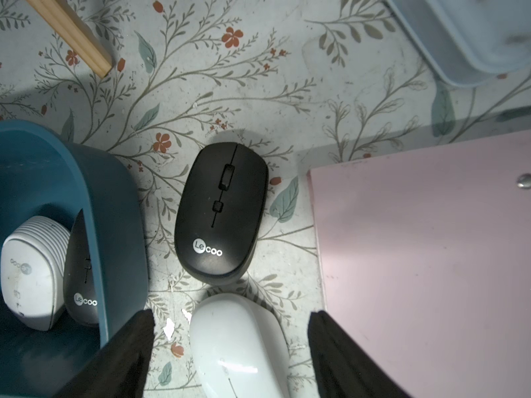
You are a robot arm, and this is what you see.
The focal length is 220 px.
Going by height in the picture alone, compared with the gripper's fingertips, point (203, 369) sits lower.
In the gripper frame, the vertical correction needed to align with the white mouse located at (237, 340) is 64 millimeters down.
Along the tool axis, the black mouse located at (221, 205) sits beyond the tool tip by 67 millimeters.
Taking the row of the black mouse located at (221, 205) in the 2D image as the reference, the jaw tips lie below it.
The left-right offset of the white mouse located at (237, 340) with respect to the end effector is 2 millimeters right.
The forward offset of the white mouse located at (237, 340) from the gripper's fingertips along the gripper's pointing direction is 33 millimeters.
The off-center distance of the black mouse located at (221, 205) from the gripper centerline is 9 millimeters left.
